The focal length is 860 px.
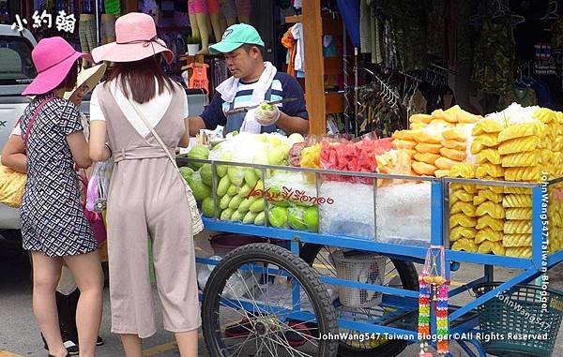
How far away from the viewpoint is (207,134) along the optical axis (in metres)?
4.86

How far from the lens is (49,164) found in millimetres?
4316

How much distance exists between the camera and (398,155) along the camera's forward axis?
3873 mm

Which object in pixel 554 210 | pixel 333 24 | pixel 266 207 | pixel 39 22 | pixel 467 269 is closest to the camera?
pixel 554 210

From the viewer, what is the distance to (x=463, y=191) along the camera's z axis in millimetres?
3654

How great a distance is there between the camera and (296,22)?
8.51 metres

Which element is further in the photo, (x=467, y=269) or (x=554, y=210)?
(x=467, y=269)

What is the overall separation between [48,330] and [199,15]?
5.91 metres

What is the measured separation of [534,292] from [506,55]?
4595 mm

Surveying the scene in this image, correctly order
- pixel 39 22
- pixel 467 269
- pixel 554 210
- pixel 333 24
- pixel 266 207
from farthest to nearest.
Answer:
1. pixel 39 22
2. pixel 333 24
3. pixel 467 269
4. pixel 266 207
5. pixel 554 210

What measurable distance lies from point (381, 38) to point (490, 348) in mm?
4860

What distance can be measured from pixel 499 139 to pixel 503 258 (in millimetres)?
493

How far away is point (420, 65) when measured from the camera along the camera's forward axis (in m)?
8.28

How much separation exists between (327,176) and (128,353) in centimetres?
132

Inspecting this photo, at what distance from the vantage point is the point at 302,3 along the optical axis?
27.1 feet

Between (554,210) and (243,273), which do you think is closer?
(554,210)

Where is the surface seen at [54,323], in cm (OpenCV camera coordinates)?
(-121, 77, 460)

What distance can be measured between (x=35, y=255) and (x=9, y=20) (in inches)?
345

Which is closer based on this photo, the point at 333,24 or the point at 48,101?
the point at 48,101

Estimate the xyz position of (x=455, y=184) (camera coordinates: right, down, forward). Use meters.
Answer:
(0.74, 0.02, 3.67)

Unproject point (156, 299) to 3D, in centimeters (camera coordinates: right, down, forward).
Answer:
(-90, 87, 620)

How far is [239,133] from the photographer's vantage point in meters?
4.76

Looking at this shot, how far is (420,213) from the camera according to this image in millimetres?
3748
